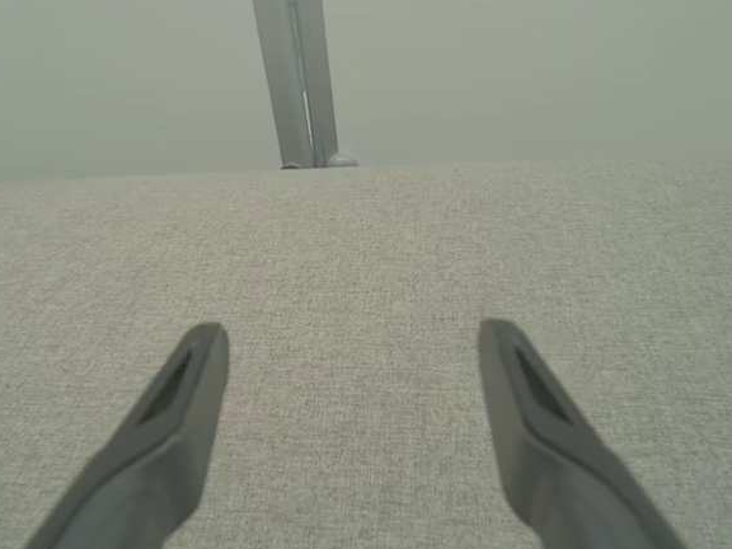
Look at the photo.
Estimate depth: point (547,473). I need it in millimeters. 81 millimeters
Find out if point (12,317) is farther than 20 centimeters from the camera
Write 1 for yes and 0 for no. 1
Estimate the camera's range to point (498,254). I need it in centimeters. 32.1 centimeters
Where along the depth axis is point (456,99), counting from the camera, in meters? 0.711 meters
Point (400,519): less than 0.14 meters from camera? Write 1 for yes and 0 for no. 0
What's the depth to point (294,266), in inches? 12.7 inches
